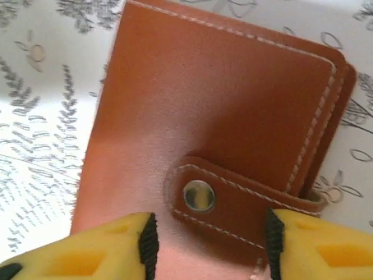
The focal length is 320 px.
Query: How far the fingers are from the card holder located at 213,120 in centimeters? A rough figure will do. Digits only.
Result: 3
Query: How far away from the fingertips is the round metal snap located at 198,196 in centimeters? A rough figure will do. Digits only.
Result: 1
